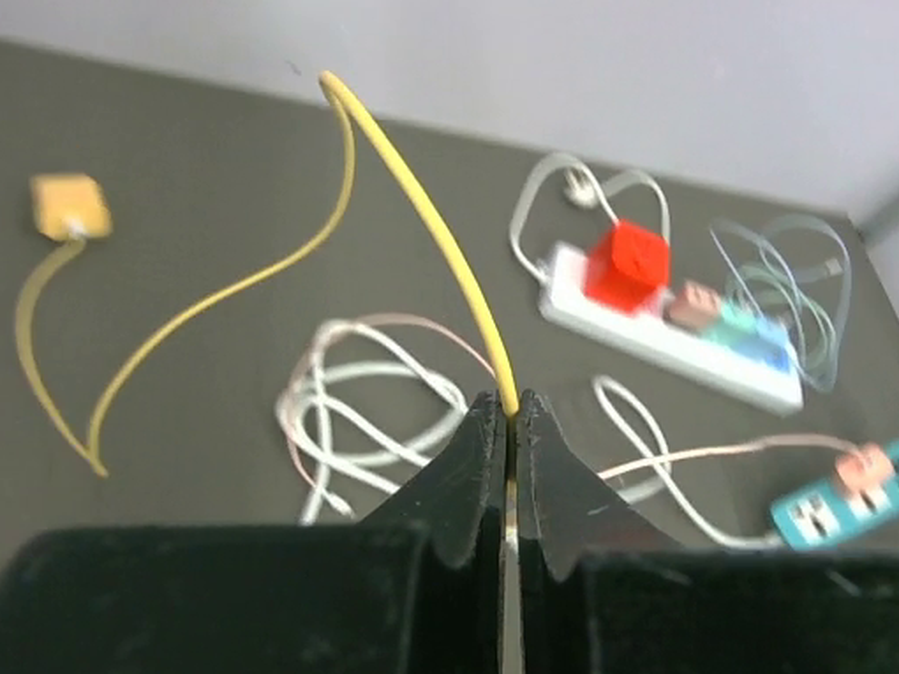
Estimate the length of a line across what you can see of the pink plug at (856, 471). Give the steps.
Actual size ≈ 4.8 cm
Edge pixels: (838, 480), (887, 458)
Size in pixels = √((887 - 838)² + (480 - 458)²) = 54 px
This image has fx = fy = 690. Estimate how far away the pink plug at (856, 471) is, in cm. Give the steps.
Distance from the camera = focal length · actual size / size in pixels = 690 · 4.8 / 54 = 61.3 cm
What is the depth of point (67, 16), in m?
0.592
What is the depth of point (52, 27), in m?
0.598
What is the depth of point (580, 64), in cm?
71.7
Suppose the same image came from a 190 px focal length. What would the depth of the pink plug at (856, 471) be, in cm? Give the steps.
Distance from the camera = focal length · actual size / size in pixels = 190 · 4.8 / 54 = 16.9 cm
